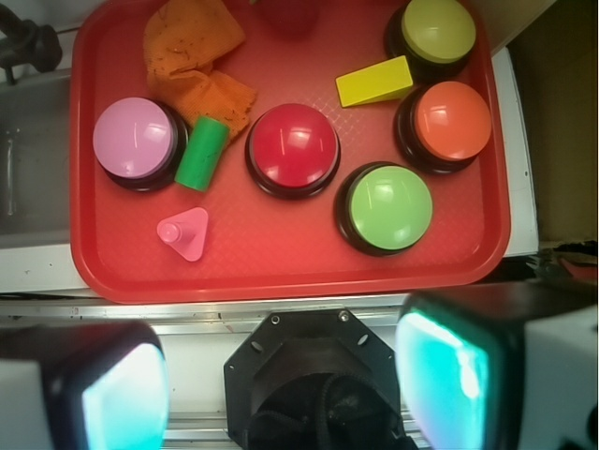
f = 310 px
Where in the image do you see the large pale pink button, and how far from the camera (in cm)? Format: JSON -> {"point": [137, 141], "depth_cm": 26}
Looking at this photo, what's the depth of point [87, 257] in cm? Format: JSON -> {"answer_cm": 28}
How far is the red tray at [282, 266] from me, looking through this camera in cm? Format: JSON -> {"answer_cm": 29}
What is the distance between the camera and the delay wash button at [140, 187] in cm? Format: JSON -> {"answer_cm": null}
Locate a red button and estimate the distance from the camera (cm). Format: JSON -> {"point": [293, 148], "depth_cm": 26}
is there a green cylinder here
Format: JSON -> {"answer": true}
